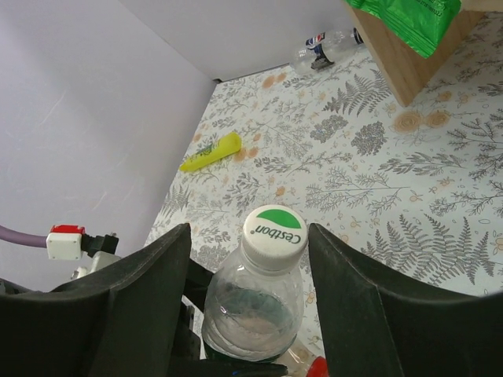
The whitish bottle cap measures 3.1 centimetres across.
